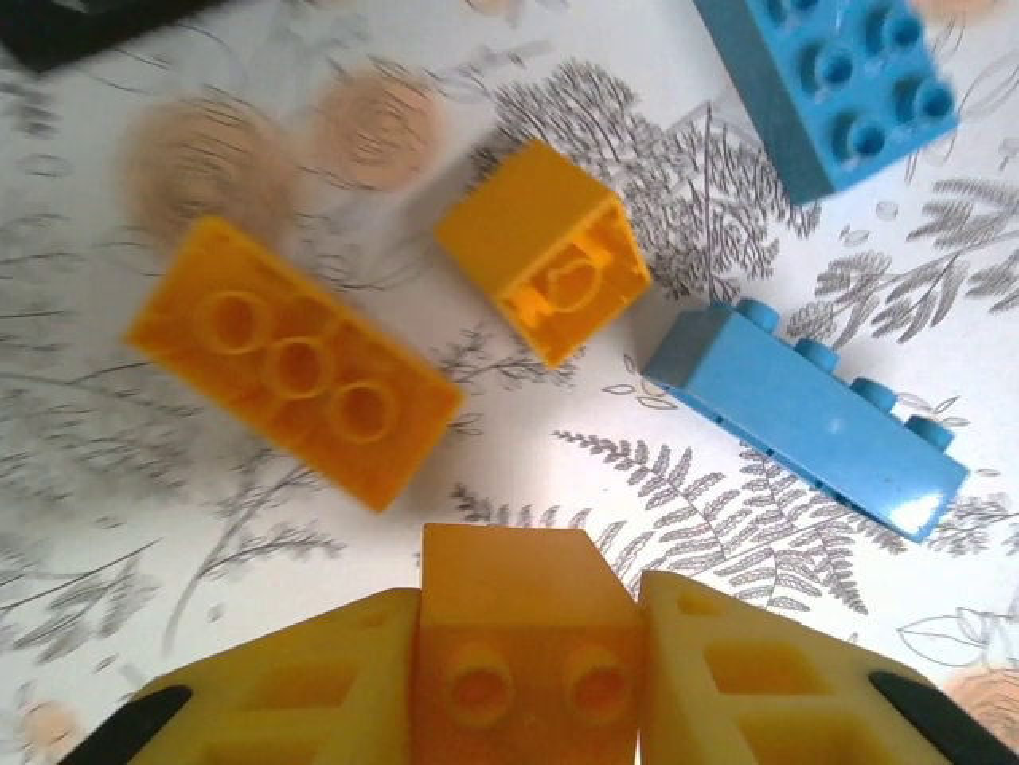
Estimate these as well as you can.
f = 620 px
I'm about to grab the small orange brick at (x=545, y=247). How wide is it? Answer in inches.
roughly 1.3 in
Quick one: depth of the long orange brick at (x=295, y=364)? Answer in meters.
roughly 0.131 m
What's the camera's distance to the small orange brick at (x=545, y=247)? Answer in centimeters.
roughly 11.9 cm
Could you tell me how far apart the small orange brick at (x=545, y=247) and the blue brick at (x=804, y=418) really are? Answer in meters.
roughly 0.063 m
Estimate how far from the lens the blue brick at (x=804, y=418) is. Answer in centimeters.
roughly 12.6 cm
